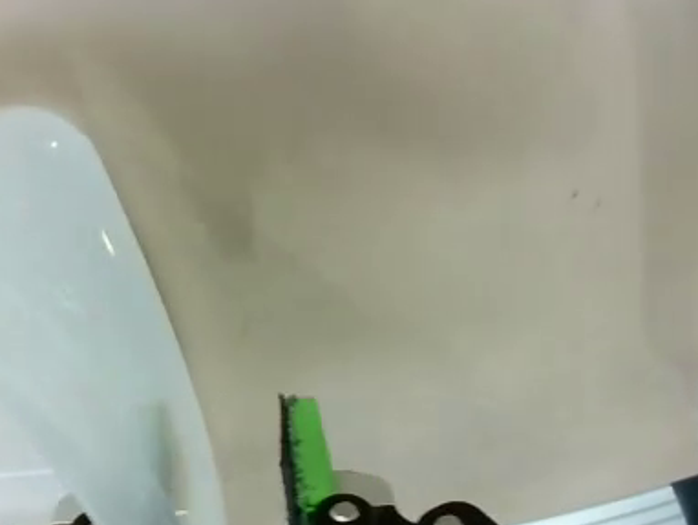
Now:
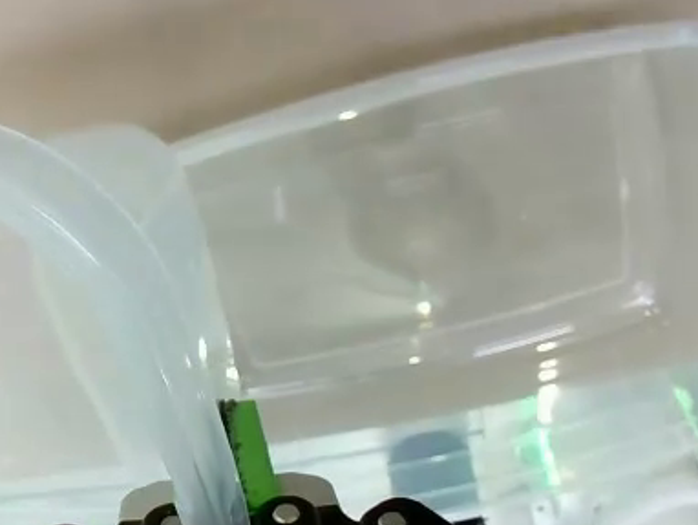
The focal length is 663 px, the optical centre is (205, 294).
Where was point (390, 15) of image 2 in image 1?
out of view
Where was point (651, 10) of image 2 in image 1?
out of view
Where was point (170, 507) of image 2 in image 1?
on the gripper
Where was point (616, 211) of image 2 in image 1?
out of view
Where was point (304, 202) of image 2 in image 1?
out of view
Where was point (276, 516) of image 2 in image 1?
on the gripper
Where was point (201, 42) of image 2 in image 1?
out of view
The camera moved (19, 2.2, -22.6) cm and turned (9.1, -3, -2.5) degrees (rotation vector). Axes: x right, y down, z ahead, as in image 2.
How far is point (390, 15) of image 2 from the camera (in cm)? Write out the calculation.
Same point in image 1: out of view, so can't triangulate
Depth ~ 28.6 cm
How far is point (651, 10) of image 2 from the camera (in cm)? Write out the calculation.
Same point in image 1: out of view, so can't triangulate
Depth ~ 25.8 cm
